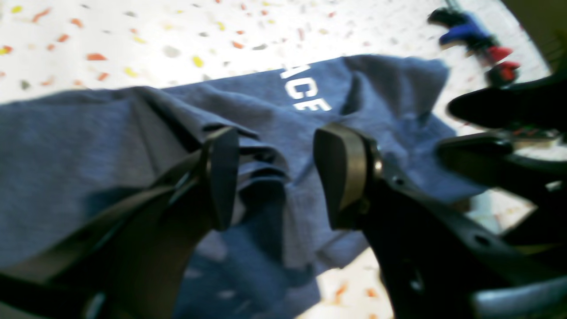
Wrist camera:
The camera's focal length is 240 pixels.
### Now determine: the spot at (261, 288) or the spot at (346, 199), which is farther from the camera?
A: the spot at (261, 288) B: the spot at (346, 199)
A

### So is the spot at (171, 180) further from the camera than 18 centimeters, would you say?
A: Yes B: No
B

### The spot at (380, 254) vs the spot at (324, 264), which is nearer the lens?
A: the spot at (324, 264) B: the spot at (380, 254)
B

